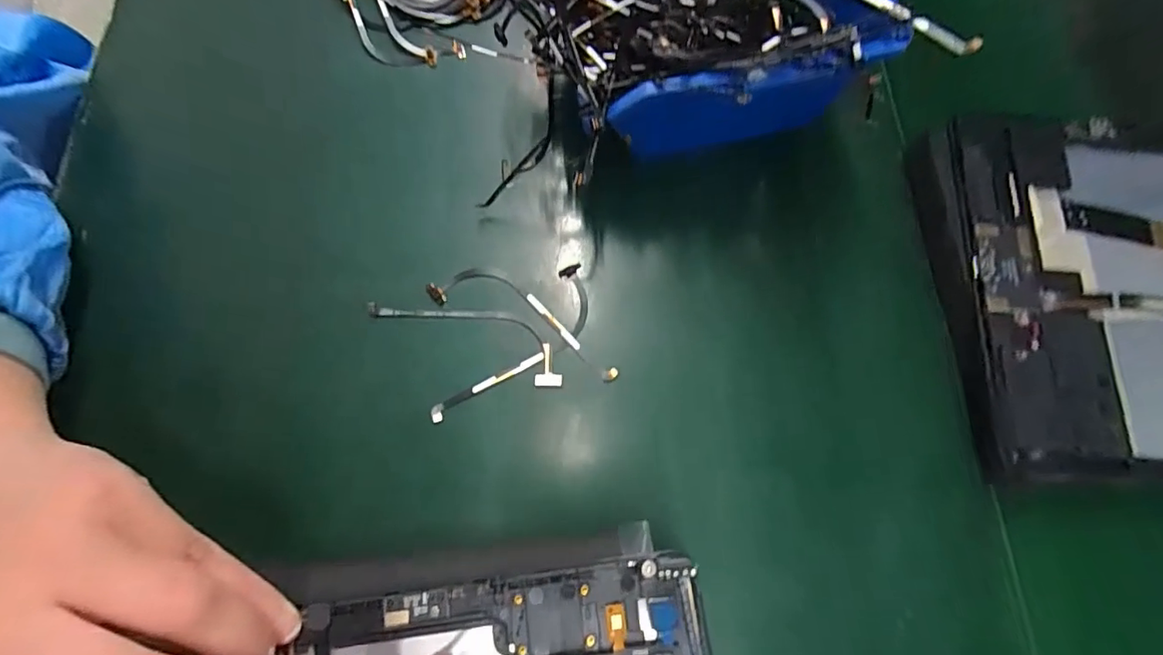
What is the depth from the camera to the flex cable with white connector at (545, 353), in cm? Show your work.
Opposite edges: (368, 305), (560, 386)
Actual span across the line of sight ≈ 8.8 cm
Span in the image = √((560 − 368)² + (386 − 305)²) = 208 px
Focal length ≈ 540 px
Depth = focal length × actual span ÷ span in the image = 540 × 8.8 ÷ 208 = 22.8 cm
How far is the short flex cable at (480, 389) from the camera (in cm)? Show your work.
Opposite edges: (430, 418), (540, 352)
Actual span across the line of sight ≈ 5.2 cm
Span in the image = √((540 − 430)² + (418 − 352)²) = 128 px
Depth = focal length × actual span ÷ span in the image = 540 × 5.2 ÷ 128 = 21.9 cm
